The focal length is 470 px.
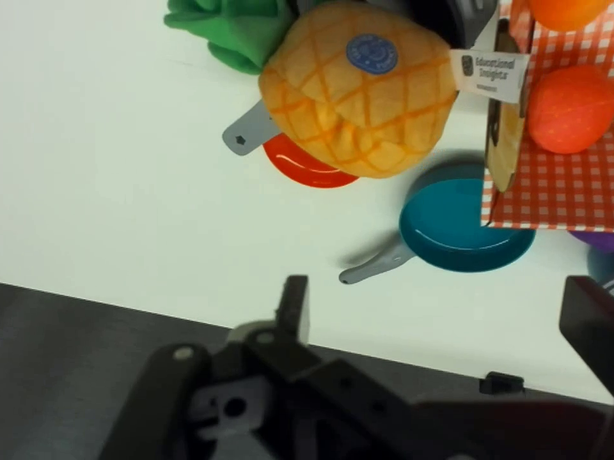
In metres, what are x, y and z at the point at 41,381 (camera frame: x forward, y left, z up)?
(1.239, 0.667, -0.384)

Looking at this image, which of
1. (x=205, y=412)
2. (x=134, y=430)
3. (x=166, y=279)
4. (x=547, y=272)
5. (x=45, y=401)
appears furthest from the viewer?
(x=45, y=401)

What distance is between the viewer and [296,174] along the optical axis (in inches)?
16.71

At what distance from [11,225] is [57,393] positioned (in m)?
0.753

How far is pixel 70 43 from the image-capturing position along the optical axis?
0.401 metres

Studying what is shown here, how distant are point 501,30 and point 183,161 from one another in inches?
12.97

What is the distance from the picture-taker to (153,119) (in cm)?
43.6

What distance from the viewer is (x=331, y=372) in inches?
3.72

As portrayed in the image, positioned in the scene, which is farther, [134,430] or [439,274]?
[439,274]

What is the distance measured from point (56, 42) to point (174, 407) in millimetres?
407

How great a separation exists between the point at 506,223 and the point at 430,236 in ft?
0.497

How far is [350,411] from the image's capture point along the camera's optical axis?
0.083m

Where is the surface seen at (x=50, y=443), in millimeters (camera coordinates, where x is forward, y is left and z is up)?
(1131, 588, -493)

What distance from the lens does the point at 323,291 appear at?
551 millimetres

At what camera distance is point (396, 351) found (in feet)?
1.971

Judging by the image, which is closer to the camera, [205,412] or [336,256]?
[205,412]

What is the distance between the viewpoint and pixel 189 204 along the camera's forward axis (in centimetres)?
50.5

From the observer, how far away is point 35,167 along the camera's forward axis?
0.528m

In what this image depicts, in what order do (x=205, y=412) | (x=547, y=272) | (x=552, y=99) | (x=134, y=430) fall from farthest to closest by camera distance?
1. (x=547, y=272)
2. (x=552, y=99)
3. (x=205, y=412)
4. (x=134, y=430)

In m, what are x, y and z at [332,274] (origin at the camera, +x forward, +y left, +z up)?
(0.526, -0.029, -0.050)

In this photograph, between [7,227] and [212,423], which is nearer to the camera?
[212,423]

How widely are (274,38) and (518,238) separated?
0.282 metres

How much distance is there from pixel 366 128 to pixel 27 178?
1.551 ft
